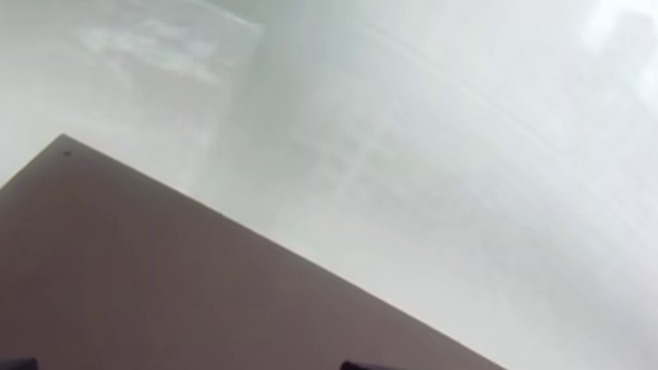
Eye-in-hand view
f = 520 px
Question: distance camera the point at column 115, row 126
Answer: 63.0 cm

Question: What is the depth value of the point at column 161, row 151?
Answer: 64.2 cm

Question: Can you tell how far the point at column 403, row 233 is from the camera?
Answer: 65.8 cm

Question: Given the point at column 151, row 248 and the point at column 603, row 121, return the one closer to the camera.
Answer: the point at column 151, row 248

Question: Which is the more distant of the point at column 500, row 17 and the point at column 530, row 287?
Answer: the point at column 530, row 287

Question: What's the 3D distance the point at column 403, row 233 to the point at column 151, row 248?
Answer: 33.4 cm

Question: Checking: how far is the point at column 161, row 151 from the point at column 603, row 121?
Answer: 55.7 cm

